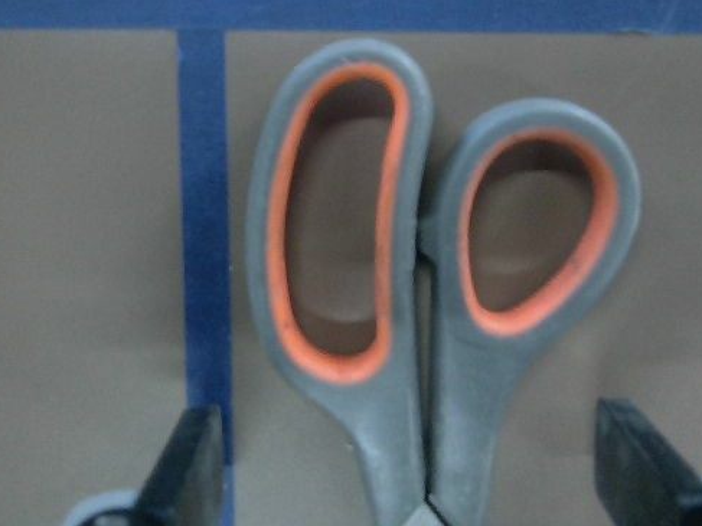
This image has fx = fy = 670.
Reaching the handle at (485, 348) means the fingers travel 1.5 centimeters right, 2.7 centimeters up and 2.2 centimeters back.
